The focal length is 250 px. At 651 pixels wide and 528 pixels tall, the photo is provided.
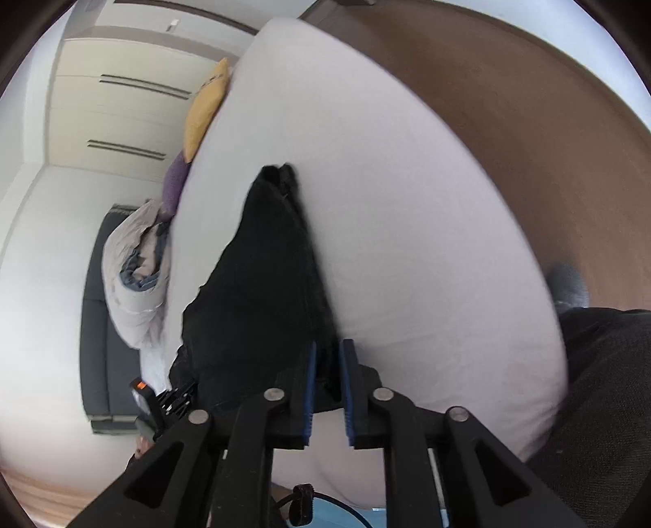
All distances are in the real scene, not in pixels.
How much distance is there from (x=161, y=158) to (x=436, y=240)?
289.1cm

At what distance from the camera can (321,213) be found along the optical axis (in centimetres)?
19.6

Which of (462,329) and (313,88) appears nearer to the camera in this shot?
(462,329)

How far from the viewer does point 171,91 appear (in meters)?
1.571

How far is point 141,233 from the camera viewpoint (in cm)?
103.6

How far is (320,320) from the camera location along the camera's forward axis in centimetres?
15.9

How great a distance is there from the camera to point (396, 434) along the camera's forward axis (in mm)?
54

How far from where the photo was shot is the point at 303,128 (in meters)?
0.248

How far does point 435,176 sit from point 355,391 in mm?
115

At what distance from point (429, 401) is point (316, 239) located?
0.460 ft

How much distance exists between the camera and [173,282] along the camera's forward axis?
0.900 meters

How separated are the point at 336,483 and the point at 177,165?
4.533 ft

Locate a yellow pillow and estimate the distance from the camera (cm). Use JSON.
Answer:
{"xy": [207, 113], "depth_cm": 87.8}

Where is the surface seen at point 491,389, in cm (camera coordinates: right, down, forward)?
(7.5, 5.6, 8.3)

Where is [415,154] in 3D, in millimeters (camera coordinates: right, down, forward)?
(55, -68, 134)

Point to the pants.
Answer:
(260, 284)

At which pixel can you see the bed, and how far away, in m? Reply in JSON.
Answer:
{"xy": [406, 244], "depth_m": 0.133}

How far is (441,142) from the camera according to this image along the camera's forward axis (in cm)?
12.1

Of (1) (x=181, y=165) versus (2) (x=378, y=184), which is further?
(1) (x=181, y=165)

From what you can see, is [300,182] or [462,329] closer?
[462,329]
